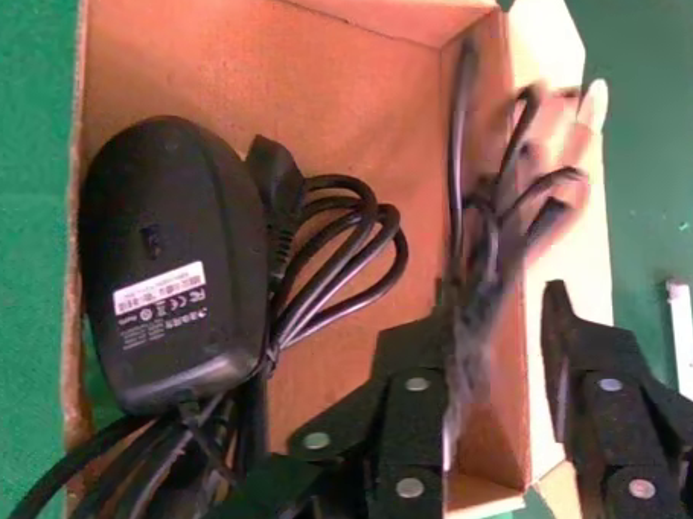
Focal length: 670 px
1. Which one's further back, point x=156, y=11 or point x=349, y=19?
point x=349, y=19
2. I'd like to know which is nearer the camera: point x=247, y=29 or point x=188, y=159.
point x=188, y=159
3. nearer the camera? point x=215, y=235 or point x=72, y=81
point x=215, y=235
